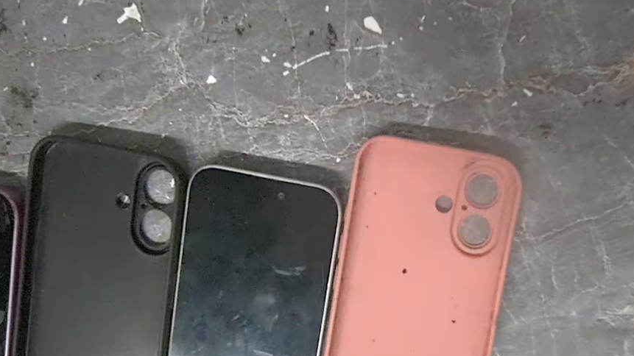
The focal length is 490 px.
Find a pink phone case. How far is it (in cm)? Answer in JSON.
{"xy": [420, 287], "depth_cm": 23.3}
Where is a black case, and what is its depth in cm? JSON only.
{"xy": [96, 287], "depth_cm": 24.0}
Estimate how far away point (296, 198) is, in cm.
23.1
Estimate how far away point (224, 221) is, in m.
0.231
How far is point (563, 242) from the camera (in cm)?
22.9
